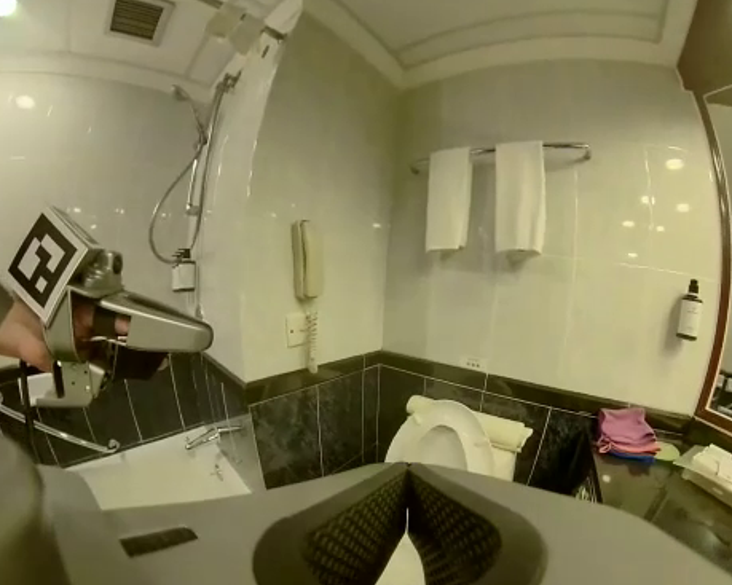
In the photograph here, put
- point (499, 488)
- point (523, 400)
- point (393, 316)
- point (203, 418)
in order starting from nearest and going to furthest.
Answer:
1. point (499, 488)
2. point (523, 400)
3. point (393, 316)
4. point (203, 418)

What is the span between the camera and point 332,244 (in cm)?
79.1

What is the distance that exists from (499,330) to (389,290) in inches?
18.09

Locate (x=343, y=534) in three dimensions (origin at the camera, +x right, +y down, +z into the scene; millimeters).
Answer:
(-11, 77, 56)

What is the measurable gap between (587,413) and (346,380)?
0.82 m

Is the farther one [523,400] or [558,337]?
[523,400]

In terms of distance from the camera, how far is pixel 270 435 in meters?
0.62

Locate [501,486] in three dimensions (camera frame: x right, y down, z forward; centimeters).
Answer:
(4.9, 7.1, 6.2)

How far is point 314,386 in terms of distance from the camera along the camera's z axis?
0.75 metres

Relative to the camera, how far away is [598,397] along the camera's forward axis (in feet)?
1.50

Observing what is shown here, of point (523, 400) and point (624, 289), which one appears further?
point (523, 400)

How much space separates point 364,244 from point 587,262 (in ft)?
2.40

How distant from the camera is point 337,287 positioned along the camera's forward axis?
81.3 centimetres

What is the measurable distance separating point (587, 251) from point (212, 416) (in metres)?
1.49

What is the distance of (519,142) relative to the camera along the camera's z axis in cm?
60.5

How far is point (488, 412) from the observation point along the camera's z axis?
679 mm

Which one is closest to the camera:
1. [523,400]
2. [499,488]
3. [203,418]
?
[499,488]

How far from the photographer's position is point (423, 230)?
0.89 metres

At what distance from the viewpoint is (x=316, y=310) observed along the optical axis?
75.1 cm

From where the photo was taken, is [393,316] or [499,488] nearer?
[499,488]

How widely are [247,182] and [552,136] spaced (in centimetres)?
89.2

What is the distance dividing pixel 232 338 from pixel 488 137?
1029 millimetres

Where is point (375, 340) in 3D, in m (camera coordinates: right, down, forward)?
(0.037, 0.194, 0.974)
